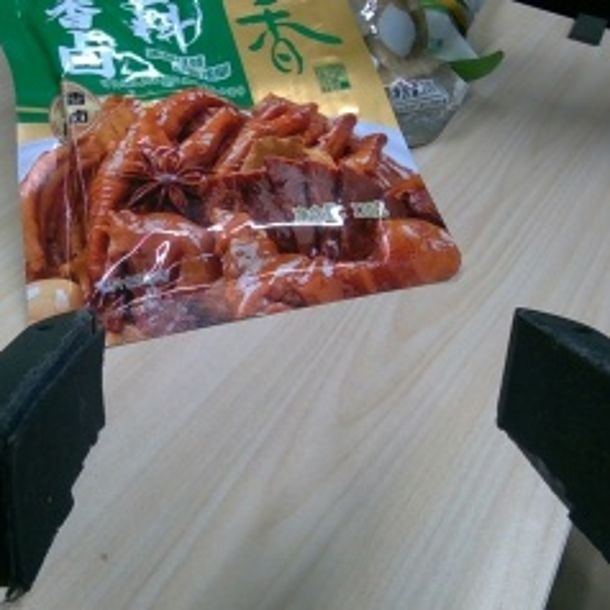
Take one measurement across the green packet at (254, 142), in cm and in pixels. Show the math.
Actual size ≈ 15.5 cm
Endpoints: (22, 176), (395, 123)
Size in the image = √((395 - 22)² + (176 - 123)²) = 377 px
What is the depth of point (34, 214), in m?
0.20
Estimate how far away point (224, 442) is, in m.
0.17
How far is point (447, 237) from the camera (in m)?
0.22
